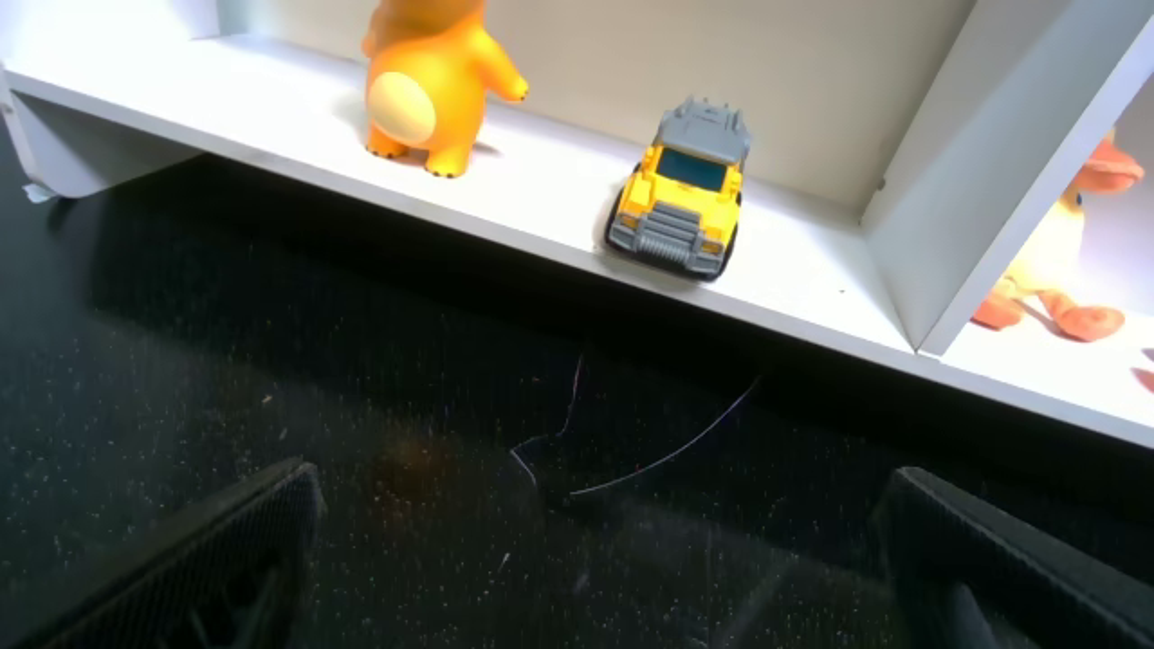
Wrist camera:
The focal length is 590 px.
[INFO] the yellow truck width, estimated: 5.1cm
[INFO] farther from lens, the yellow truck or the yellow duck plush at 1039,269: The yellow duck plush
